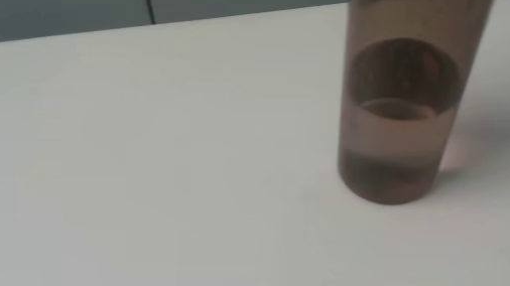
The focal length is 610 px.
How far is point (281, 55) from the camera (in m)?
0.465
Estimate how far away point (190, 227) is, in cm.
37.2
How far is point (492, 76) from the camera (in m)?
0.437
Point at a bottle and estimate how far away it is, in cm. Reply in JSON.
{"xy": [417, 24], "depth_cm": 27.2}
